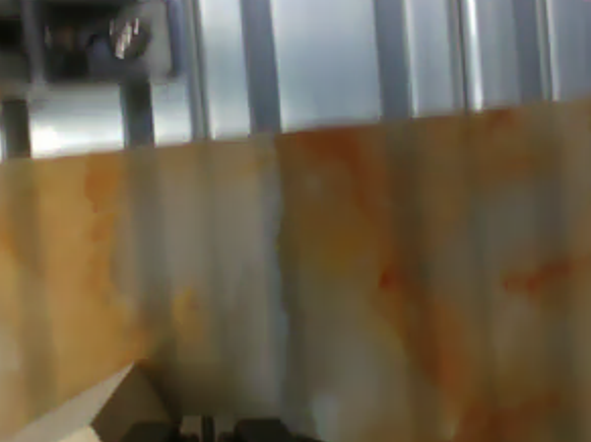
**The surface at (x=37, y=424) — depth? Roughly is fine. Write numbers in words.**
two hundred seventy-three millimetres

**Distance between the surface at (x=474, y=177) and the surface at (x=269, y=90) please
Roughly is fine. Write numbers in words.**
sixty-seven millimetres

**depth from camera for the surface at (x=130, y=9)
Roughly is fine. Write numbers in words.**
two hundred sixty-nine millimetres

**Find the distance between the surface at (x=55, y=384) and the camera. Roughly is fine. Write numbers in words.**
two hundred eighty-nine millimetres

